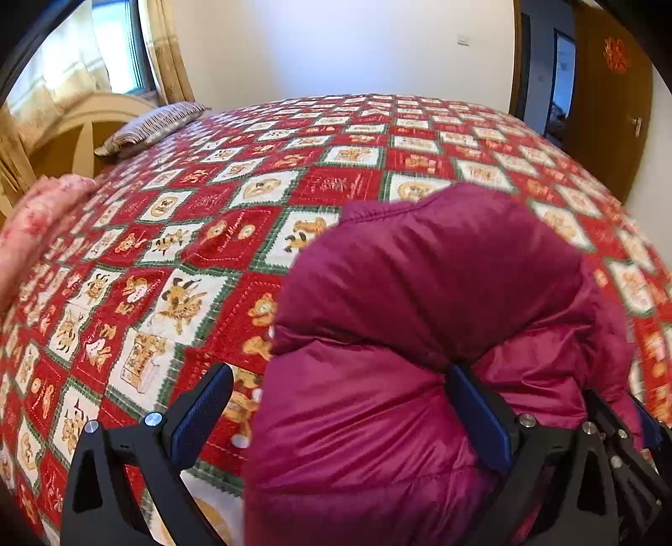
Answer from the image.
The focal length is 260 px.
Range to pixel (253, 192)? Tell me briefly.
Depth: 30.1 cm.
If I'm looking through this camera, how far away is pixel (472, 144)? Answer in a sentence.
Pixel (472, 144) sits about 39.9 cm away.
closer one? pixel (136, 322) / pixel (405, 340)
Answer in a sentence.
The closer one is pixel (405, 340).
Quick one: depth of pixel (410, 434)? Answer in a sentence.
The depth is 7.8 cm.
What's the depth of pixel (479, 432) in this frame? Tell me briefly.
6.8 cm or so.
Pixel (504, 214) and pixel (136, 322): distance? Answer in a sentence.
That's roughly 28.0 cm.
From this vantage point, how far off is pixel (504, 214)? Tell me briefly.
Around 8.1 cm.
